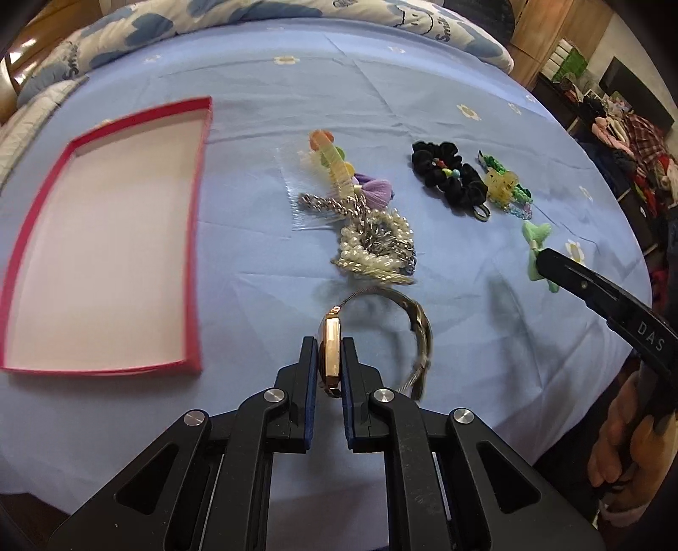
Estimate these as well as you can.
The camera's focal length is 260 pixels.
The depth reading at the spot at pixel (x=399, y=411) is 7.0 cm.
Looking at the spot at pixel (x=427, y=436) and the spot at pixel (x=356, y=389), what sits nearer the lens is the spot at pixel (x=427, y=436).
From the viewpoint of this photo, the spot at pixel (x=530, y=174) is 28.8 cm away.
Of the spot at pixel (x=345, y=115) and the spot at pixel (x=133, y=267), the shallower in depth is the spot at pixel (x=133, y=267).
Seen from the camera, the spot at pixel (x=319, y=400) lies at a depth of 12.9 cm.
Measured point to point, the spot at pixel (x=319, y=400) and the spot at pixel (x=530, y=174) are 42.0 cm apart.
